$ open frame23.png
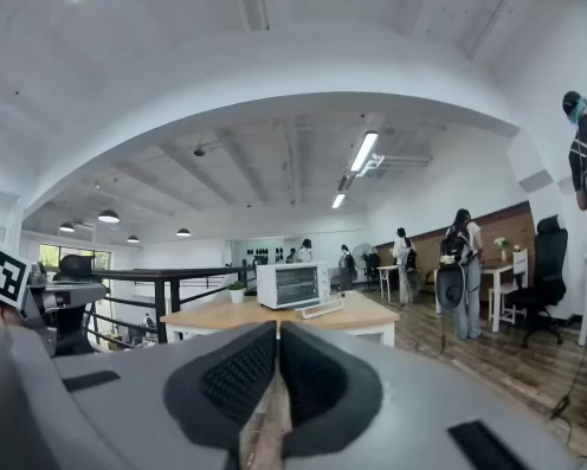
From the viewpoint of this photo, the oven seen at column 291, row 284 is 1.1 metres away.
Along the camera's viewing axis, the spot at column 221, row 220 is 5.6 metres out.
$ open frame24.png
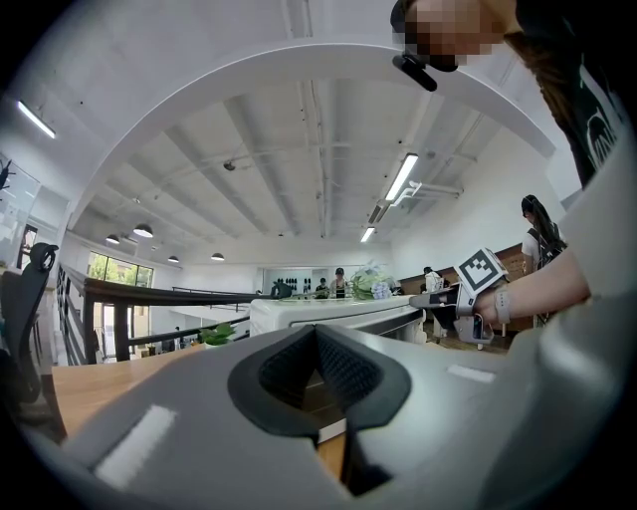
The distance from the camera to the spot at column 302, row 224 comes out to 5.8 metres.
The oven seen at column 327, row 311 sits 0.2 metres from the camera.
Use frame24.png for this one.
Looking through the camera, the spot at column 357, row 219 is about 5.1 metres away.
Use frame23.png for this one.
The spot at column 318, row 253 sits 5.4 metres from the camera.
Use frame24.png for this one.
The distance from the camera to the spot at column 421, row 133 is 1.7 metres.
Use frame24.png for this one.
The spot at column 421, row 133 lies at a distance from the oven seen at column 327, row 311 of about 3.0 metres.
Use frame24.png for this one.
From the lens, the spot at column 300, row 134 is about 2.3 metres away.
